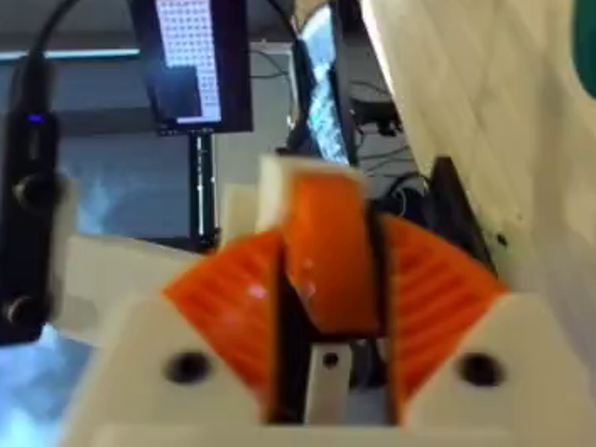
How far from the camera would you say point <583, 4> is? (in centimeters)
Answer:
~25.8 centimeters
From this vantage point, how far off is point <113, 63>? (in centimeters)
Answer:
~349.5 centimeters
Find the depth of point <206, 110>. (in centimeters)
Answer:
~227.1 centimeters
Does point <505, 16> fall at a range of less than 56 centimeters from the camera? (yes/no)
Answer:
yes
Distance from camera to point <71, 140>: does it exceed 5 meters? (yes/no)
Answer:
no
